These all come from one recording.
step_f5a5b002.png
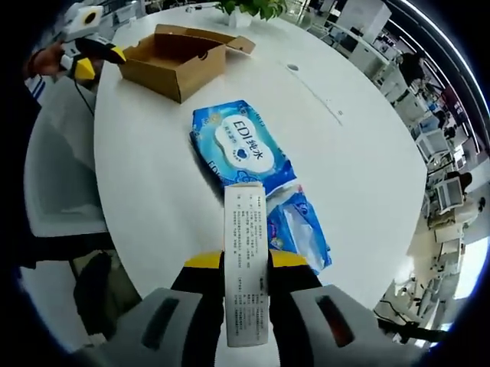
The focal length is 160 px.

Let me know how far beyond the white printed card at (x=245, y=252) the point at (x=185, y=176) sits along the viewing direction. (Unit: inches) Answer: 6.2 inches
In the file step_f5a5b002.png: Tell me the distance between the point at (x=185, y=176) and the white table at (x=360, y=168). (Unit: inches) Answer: 14.7 inches
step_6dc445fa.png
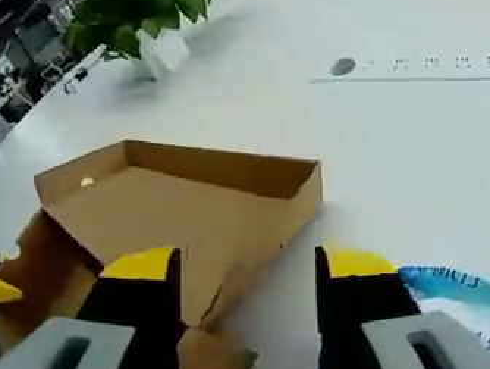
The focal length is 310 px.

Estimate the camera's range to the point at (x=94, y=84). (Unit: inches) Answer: 37.7 inches
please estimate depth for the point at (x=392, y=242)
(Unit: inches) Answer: 8.8 inches
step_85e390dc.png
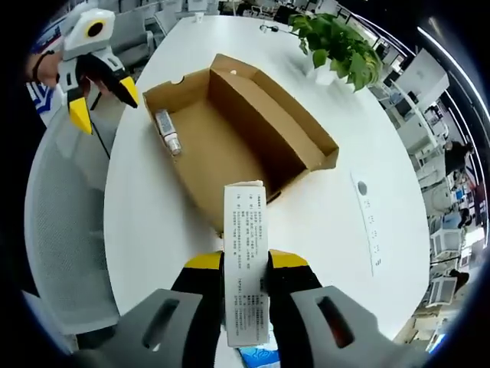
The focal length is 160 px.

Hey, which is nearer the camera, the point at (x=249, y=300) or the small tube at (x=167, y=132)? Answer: the point at (x=249, y=300)
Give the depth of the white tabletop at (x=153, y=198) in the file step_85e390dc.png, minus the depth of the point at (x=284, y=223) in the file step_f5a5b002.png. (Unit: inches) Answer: 2.3 inches
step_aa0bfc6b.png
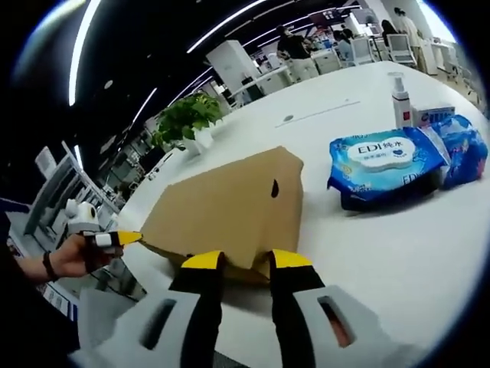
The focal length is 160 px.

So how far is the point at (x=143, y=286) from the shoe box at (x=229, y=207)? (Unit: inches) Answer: 14.0 inches
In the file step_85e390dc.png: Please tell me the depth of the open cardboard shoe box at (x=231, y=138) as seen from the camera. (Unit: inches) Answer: 12.4 inches
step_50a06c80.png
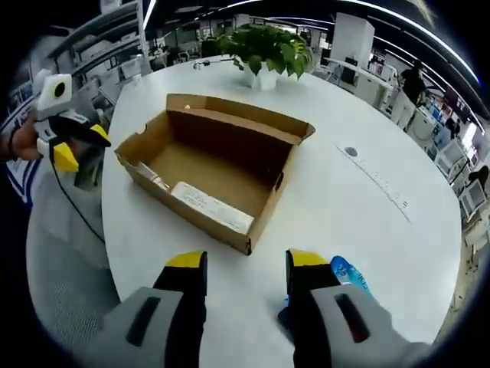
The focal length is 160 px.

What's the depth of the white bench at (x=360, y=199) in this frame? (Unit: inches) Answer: 10.5 inches
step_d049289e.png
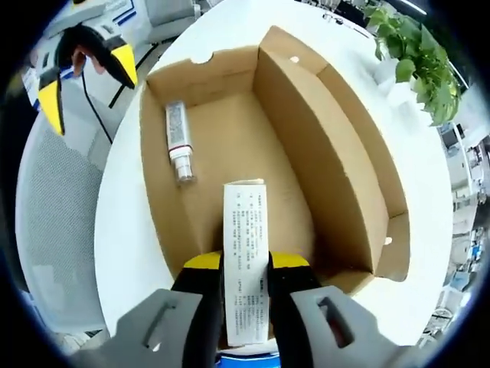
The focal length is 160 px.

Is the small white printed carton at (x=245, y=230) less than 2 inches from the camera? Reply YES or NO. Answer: NO
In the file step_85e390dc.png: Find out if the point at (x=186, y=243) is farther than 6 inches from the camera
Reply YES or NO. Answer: YES
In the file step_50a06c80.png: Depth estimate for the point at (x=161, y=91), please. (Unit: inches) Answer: 25.2 inches
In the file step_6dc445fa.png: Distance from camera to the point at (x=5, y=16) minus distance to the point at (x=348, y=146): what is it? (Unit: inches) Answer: 137.2 inches
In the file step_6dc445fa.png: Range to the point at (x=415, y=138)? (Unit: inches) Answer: 10.4 inches
